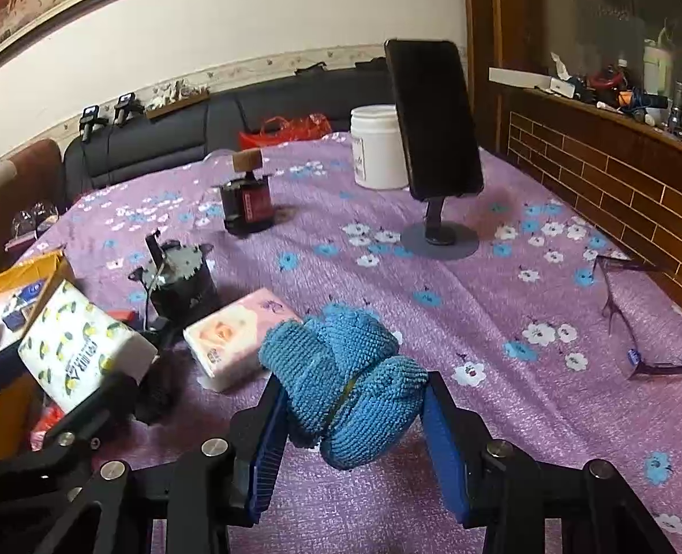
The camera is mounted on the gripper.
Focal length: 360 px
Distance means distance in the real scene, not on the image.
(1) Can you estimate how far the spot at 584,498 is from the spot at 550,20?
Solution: 166.5 centimeters
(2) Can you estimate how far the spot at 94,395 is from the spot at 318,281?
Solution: 21.8 centimeters
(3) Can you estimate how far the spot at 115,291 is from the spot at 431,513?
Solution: 36.4 centimeters
